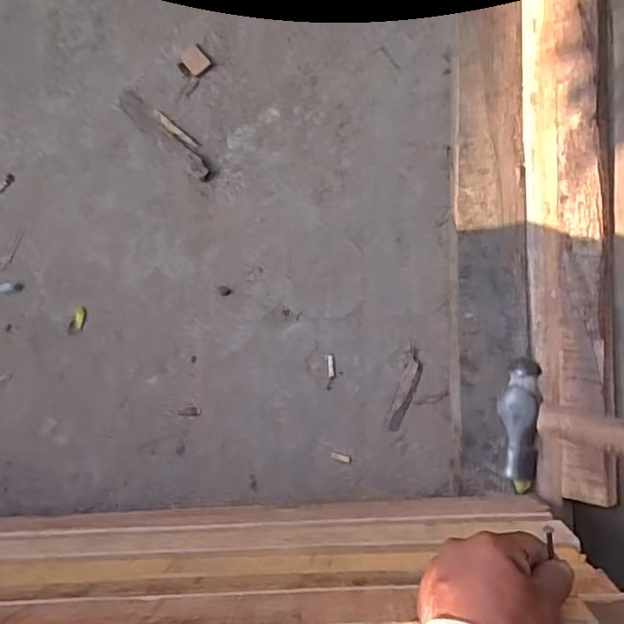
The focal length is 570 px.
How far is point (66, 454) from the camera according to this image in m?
1.018

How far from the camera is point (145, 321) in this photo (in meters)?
1.036

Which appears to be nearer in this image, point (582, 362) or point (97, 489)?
point (582, 362)

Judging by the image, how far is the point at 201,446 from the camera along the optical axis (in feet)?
3.282

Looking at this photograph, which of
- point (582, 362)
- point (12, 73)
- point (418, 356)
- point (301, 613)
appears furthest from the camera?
point (12, 73)

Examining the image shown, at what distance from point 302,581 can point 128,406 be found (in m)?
0.597

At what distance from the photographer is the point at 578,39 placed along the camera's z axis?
0.841 meters

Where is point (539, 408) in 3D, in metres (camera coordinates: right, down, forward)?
(0.150, 0.064, 0.375)

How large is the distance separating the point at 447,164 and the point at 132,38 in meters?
0.637

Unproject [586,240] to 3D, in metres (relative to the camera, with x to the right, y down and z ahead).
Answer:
(0.398, -0.103, 0.822)

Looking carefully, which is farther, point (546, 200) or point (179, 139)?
point (179, 139)

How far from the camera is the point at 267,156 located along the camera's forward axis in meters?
1.034

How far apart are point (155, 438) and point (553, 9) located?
3.137ft

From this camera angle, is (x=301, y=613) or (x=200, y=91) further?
(x=200, y=91)

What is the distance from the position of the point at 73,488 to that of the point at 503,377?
753 mm

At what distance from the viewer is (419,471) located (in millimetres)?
943

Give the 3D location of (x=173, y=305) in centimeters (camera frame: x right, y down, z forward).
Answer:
(-25.0, -1.2, 102.9)

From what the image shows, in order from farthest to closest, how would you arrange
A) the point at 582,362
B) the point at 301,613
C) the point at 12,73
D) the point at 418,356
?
the point at 12,73, the point at 418,356, the point at 582,362, the point at 301,613

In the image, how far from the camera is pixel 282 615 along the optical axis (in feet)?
1.364

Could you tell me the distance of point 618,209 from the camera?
823mm

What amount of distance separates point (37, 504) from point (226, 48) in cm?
88.9

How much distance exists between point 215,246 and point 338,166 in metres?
0.264

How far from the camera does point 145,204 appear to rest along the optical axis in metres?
1.039
